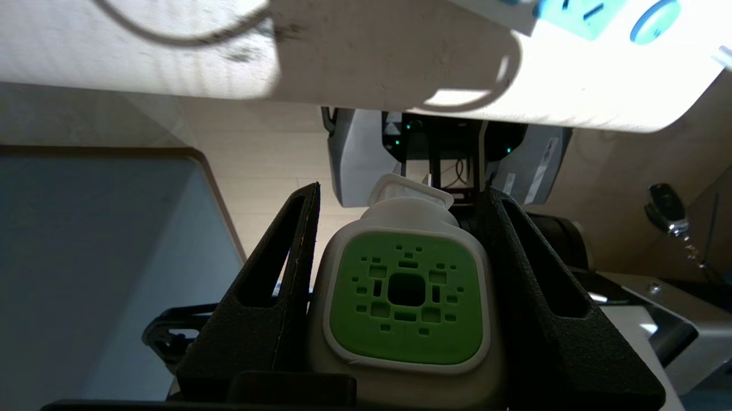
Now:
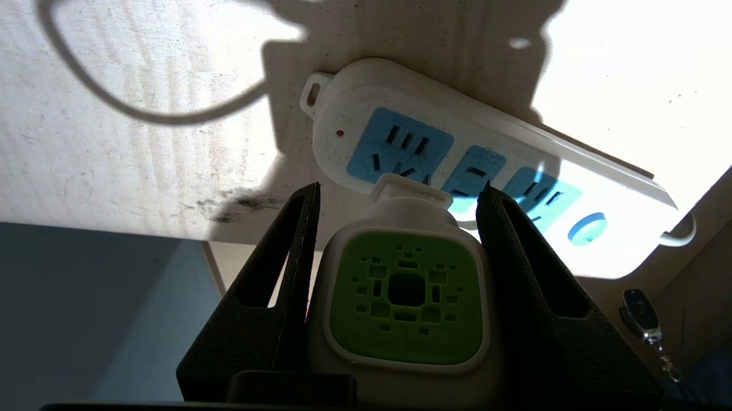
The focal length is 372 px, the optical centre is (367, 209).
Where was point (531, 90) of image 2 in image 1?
out of view
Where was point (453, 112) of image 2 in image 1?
out of view
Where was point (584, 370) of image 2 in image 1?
on the gripper
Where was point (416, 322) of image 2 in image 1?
on the gripper
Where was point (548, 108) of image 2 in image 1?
out of view
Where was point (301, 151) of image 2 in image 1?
out of view
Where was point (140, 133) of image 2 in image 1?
out of view
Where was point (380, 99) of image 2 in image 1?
out of view
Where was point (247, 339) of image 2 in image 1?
on the gripper
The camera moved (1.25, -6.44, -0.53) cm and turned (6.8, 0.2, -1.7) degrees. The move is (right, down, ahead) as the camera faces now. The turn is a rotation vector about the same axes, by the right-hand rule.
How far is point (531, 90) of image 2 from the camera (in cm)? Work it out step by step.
In image 1: out of view, so can't triangulate
Depth ≈ 16.8 cm
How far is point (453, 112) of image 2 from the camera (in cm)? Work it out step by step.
In image 1: out of view, so can't triangulate
Depth ≈ 14.8 cm
